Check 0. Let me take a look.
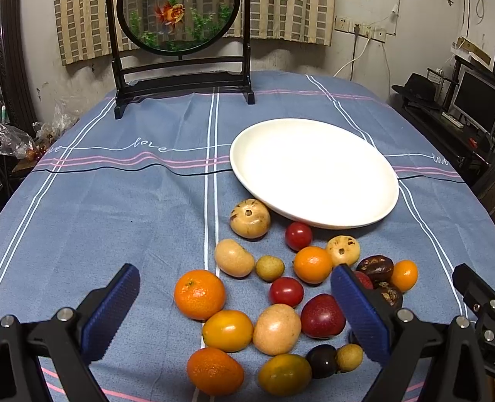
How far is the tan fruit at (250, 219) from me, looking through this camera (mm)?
257mm.
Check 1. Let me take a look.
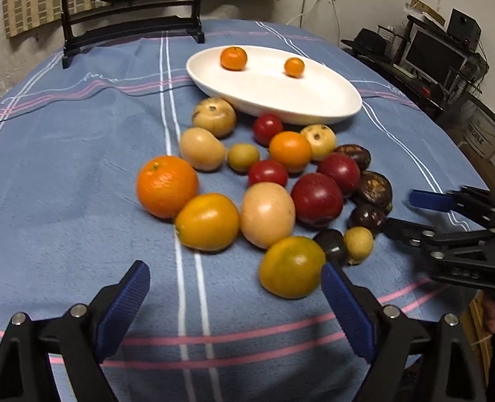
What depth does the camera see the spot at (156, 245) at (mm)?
155mm.
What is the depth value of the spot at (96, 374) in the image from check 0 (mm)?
138mm.
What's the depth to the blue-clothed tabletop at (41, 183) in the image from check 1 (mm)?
166mm.
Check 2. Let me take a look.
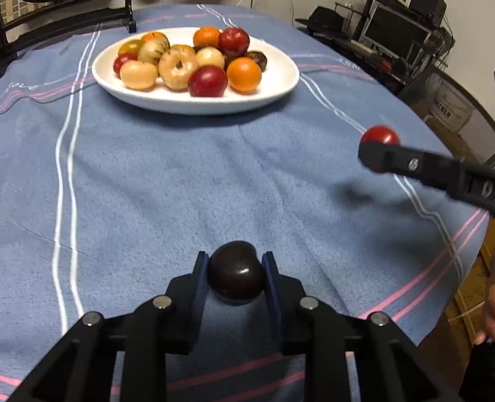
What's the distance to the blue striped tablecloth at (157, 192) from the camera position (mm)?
156mm.
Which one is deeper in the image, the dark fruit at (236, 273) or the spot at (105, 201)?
The spot at (105, 201).
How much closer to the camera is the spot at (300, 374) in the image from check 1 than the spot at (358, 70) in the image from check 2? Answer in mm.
305mm.
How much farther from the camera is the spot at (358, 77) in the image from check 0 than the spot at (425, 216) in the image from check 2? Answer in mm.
955mm.
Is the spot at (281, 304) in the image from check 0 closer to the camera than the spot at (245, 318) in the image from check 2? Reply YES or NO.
NO.
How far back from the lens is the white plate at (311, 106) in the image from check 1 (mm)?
305mm.
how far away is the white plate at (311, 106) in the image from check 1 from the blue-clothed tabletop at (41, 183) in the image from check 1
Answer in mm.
342mm.
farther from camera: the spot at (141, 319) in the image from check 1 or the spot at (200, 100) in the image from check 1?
The spot at (200, 100) in the image from check 1.
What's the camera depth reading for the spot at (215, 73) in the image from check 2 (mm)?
194mm.
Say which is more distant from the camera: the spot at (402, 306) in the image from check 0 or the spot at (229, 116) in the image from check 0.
The spot at (229, 116) in the image from check 0.
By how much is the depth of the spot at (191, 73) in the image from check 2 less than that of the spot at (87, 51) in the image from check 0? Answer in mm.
627mm.
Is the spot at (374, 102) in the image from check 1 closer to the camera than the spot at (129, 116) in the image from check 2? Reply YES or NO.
NO.
